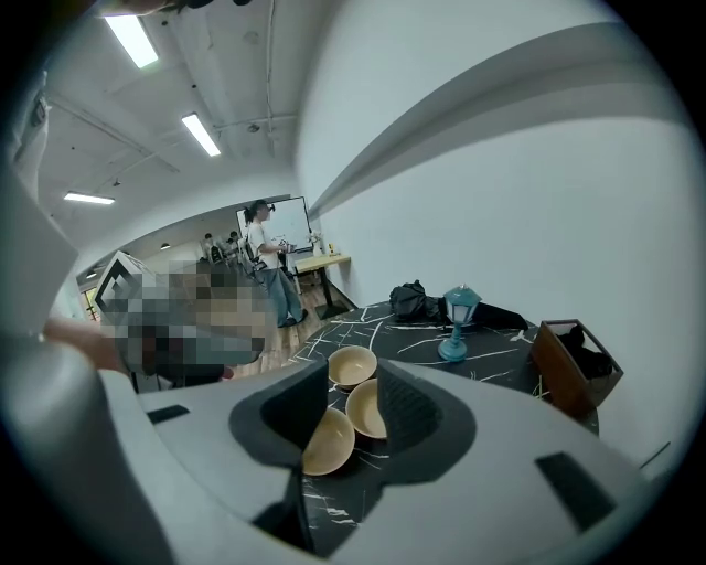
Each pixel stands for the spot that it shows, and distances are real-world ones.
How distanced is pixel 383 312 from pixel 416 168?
2.312 feet

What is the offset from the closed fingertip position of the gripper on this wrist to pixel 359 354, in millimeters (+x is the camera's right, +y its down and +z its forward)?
(23, 135, 290)

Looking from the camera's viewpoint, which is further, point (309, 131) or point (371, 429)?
point (309, 131)

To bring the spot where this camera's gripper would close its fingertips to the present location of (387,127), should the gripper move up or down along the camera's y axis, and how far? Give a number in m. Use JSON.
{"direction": "up", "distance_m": 0.712}

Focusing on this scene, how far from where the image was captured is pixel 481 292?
568 millimetres

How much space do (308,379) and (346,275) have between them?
2.040 m

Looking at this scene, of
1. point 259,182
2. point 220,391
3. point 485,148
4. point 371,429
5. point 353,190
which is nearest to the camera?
point 220,391

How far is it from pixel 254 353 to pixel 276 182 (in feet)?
13.754

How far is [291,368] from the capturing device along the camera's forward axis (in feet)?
0.282

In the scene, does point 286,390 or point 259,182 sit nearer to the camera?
point 286,390

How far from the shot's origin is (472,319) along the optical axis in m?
0.456

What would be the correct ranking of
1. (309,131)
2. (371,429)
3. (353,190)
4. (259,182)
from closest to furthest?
(371,429), (353,190), (309,131), (259,182)

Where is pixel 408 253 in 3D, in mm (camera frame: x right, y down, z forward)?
(329, -158, 939)

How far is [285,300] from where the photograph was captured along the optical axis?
1977 millimetres

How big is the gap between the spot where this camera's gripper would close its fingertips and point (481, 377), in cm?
38.0

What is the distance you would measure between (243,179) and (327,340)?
4.181 m

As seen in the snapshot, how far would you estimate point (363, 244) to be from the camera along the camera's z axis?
1473 mm

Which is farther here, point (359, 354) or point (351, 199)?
point (351, 199)

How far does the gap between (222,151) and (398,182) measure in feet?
12.501

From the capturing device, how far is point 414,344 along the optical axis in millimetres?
438

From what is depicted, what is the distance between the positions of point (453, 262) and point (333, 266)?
208.9cm

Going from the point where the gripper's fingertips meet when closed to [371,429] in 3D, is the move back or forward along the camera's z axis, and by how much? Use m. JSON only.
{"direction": "forward", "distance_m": 0.133}

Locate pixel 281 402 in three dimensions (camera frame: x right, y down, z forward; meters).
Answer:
(-0.030, 0.052, 0.059)

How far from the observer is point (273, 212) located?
100.29 inches

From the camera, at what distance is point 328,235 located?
8.250 feet

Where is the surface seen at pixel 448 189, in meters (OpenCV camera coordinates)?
(0.398, -0.378, 0.586)

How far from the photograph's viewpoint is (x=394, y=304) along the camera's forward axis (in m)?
0.602
